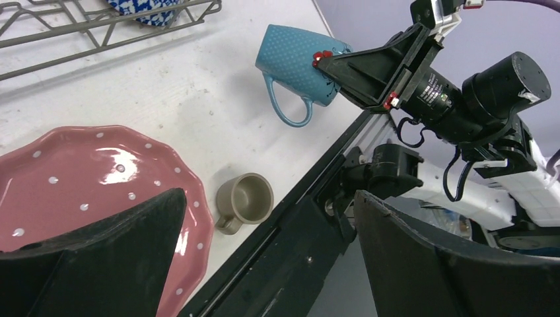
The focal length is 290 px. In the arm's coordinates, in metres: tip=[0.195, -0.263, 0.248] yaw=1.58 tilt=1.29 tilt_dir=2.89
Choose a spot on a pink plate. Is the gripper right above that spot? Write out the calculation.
Pink plate: pixel (90, 171)
Spot straight below the gripper: (134, 224)
Gap right in the image ≈ -0.059 m
Gap up in the image ≈ 0.041 m
Image right, in the arm's axes = (cos(yaw), sin(yaw)) = (cos(1.58), sin(1.58)) = (-0.009, 1.000)
Image up, in the arm's axes = (-sin(yaw), cos(yaw)) = (-1.000, -0.009)
Move = gap right × image right + gap up × image up = -0.059 × (-0.009, 1.000) + 0.041 × (-1.000, -0.009) = (-0.040, -0.059) m
New position = tip + move = (0.195, -0.263) + (-0.040, -0.059) = (0.155, -0.322) m
Length of the move = √((-0.040)² + (-0.059)²) = 0.071 m
Lined up (within 0.02 m)? 0.071 ≥ 0.02, so no
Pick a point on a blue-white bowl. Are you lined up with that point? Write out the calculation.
Blue-white bowl: pixel (160, 20)
Spot straight below the gripper: (134, 224)
Gap right in the image ≈ -0.019 m, after correcting for the viewing angle (in raw pixels, the point is right of the landing spot)
Gap up in the image ≈ 0.249 m
Image right, in the arm's axes = (cos(yaw), sin(yaw)) = (cos(1.58), sin(1.58)) = (-0.009, 1.000)
Image up, in the arm's axes = (-sin(yaw), cos(yaw)) = (-1.000, -0.009)
Move = gap right × image right + gap up × image up = -0.019 × (-0.009, 1.000) + 0.249 × (-1.000, -0.009) = (-0.249, -0.021) m
New position = tip + move = (0.195, -0.263) + (-0.249, -0.021) = (-0.054, -0.284) m
Length of the move = √((-0.249)² + (-0.021)²) = 0.250 m
Lined up (within 0.02 m)? 0.250 ≥ 0.02, so no
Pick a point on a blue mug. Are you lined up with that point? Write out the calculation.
Blue mug: pixel (292, 46)
Spot straight below the gripper: (134, 224)
Gap right in the image ≈ 0.093 m
Gap up in the image ≈ 0.192 m
Image right, in the arm's axes = (cos(yaw), sin(yaw)) = (cos(1.58), sin(1.58)) = (-0.009, 1.000)
Image up, in the arm's axes = (-sin(yaw), cos(yaw)) = (-1.000, -0.009)
Move = gap right × image right + gap up × image up = 0.093 × (-0.009, 1.000) + 0.192 × (-1.000, -0.009) = (-0.193, 0.091) m
New position = tip + move = (0.195, -0.263) + (-0.193, 0.091) = (0.002, -0.172) m
Length of the move = √((-0.193)² + 0.091²) = 0.213 m
Lined up (within 0.02 m)? 0.213 ≥ 0.02, so no
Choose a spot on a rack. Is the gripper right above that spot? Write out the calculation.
Rack: pixel (76, 23)
Spot straight below the gripper: (134, 224)
Gap right in the image ≈ -0.097 m
Gap up in the image ≈ 0.214 m
Image right, in the arm's axes = (cos(yaw), sin(yaw)) = (cos(1.58), sin(1.58)) = (-0.009, 1.000)
Image up, in the arm's axes = (-sin(yaw), cos(yaw)) = (-1.000, -0.009)
Move = gap right × image right + gap up × image up = -0.097 × (-0.009, 1.000) + 0.214 × (-1.000, -0.009) = (-0.213, -0.099) m
New position = tip + move = (0.195, -0.263) + (-0.213, -0.099) = (-0.018, -0.362) m
Length of the move = √((-0.213)² + (-0.099)²) = 0.235 m
Lined up (within 0.02 m)? 0.235 ≥ 0.02, so no
